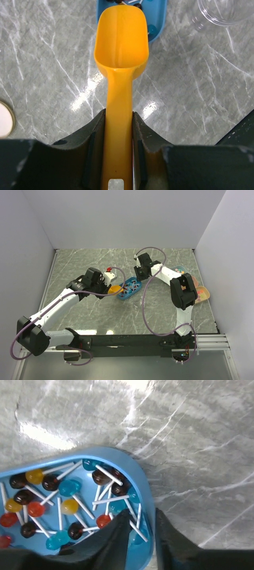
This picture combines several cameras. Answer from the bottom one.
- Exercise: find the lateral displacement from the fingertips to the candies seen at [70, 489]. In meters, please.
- left 0.061 metres
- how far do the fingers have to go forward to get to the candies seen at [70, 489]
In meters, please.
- 0.030 metres
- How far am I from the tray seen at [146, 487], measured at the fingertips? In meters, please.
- 0.027 metres
